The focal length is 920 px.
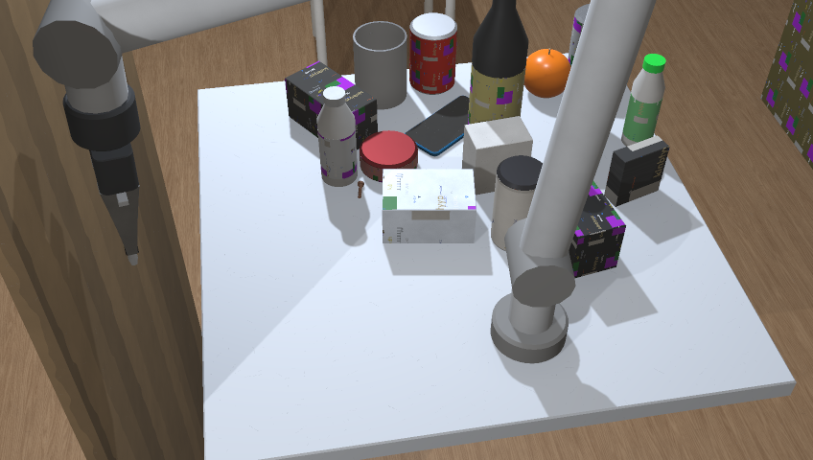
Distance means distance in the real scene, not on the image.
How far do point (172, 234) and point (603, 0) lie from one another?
105.9 cm

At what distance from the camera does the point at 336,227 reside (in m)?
1.265

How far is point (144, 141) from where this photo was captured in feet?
4.744

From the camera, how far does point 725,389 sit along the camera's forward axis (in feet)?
3.533

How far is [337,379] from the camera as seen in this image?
3.563 ft

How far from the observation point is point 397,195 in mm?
1217

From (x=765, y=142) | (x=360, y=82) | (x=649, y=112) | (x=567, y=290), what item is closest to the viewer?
(x=567, y=290)

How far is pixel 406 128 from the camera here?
141.7 centimetres

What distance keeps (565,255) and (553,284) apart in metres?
0.034

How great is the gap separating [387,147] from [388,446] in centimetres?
47.1

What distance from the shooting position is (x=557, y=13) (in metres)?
3.204

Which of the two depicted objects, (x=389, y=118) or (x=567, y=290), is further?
(x=389, y=118)

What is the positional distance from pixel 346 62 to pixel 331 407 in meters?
2.078

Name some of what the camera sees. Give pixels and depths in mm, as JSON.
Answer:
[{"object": "box", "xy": [493, 149], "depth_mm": 1257}, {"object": "bottle", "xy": [644, 101], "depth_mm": 1320}]

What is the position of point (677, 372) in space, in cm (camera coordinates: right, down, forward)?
(32.2, 16.9, 109.4)

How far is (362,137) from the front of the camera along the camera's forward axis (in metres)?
1.373

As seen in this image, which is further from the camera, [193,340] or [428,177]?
[193,340]

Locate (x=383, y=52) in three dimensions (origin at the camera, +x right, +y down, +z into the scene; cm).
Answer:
(-3.5, -26.6, 137.5)
